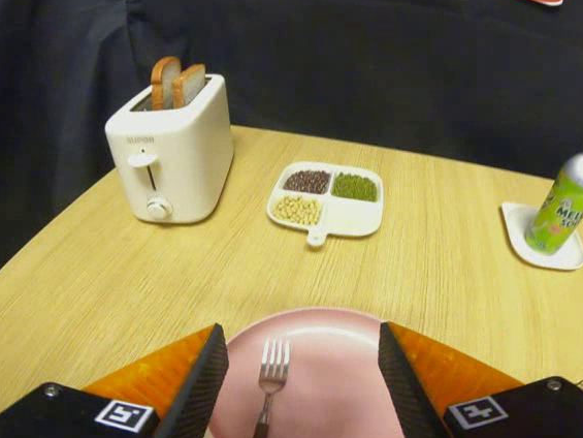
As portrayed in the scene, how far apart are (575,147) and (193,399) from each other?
82.5cm

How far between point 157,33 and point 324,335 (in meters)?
0.85

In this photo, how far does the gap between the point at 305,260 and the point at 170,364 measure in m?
0.31

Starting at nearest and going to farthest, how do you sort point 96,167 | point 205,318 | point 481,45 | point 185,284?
1. point 205,318
2. point 185,284
3. point 481,45
4. point 96,167

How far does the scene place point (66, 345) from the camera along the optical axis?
0.950 feet

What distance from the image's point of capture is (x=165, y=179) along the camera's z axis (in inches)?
15.49

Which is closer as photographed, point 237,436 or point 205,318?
point 237,436

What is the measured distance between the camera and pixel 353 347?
11.96 inches

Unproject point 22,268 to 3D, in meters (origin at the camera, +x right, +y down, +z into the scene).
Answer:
(-0.390, 0.092, 0.372)

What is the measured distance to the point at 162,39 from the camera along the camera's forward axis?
0.70m

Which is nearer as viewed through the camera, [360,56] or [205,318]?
[205,318]

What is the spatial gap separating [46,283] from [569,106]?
38.31 inches

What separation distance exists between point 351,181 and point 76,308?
450 mm

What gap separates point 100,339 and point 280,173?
0.41m

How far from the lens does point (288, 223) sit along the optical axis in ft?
1.46

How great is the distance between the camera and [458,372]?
0.10m

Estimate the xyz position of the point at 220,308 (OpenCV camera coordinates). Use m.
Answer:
(-0.078, 0.113, 0.353)

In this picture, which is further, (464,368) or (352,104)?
(352,104)

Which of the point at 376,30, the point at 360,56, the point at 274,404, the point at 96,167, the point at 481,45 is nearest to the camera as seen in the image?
the point at 274,404

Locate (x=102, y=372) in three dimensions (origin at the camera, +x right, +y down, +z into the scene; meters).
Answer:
(-0.192, 0.183, 0.273)

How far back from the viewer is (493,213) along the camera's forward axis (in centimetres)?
47.6

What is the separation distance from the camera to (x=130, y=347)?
0.30 m

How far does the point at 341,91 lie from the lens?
684 millimetres
